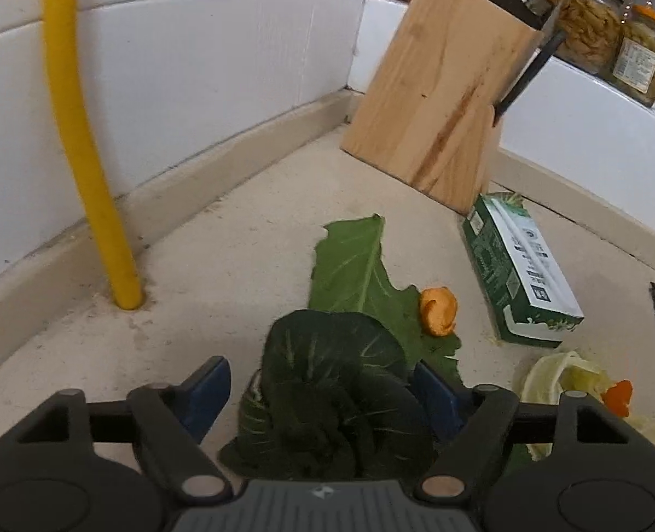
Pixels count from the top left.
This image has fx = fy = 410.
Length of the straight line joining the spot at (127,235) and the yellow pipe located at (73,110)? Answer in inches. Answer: Looks like 4in.
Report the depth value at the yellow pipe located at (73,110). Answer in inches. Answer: Estimated at 7in.
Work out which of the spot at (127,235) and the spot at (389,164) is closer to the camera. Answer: Going with the spot at (127,235).
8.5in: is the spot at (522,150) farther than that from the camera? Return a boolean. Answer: True
